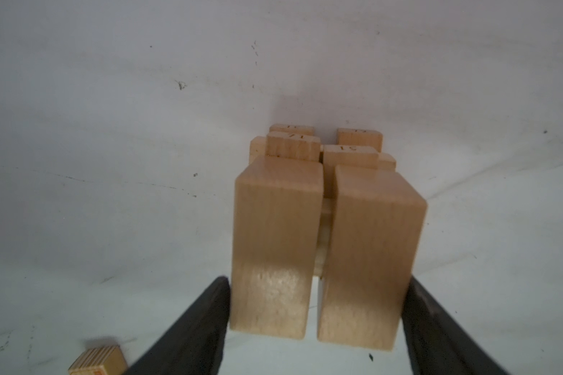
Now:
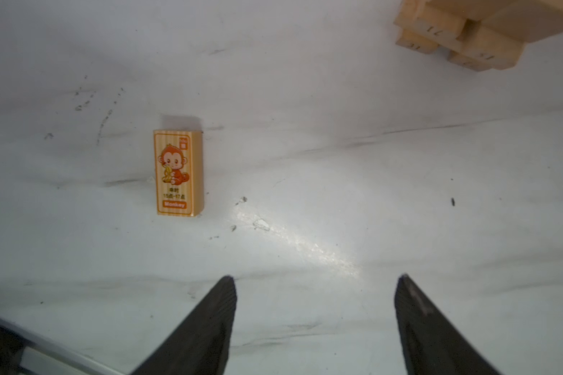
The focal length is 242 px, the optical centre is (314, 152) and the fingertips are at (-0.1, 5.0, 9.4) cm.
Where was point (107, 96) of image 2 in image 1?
[22, 334]
